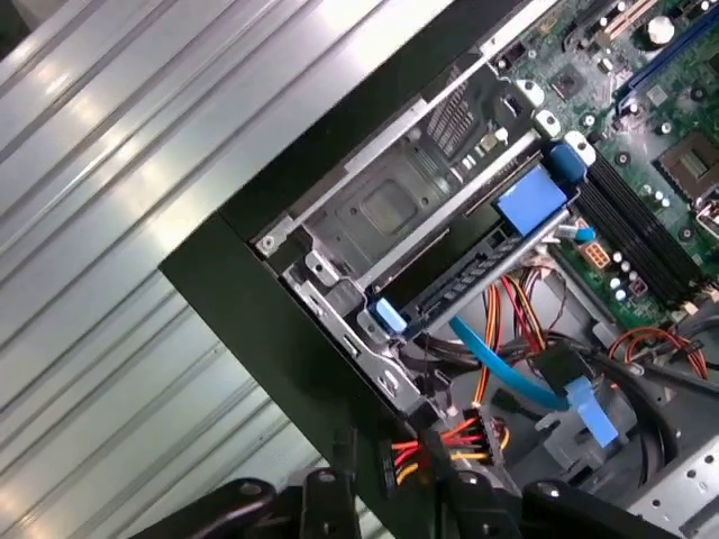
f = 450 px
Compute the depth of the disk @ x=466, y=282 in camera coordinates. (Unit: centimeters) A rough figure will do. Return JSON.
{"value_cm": 21}
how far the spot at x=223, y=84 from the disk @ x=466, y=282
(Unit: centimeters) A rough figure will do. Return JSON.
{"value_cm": 27}
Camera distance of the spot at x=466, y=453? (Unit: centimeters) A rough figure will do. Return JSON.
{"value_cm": 19}
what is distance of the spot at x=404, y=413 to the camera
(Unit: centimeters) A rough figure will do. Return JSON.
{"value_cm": 19}
